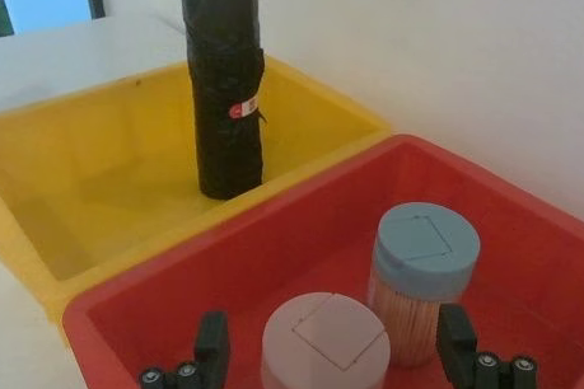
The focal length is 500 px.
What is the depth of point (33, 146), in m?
0.35
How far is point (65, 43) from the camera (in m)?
0.58
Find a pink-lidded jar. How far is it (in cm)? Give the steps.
Position in the image: (333, 338)
Edge pixels: (261, 359), (388, 359)
Size in pixels = 388 − 261 = 127 px
Physical size ≈ 4.8 cm
Depth = focal length × physical size / size in pixels = 500 × 4.8 / 127 = 18.9 cm
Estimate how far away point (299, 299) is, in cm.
20.8
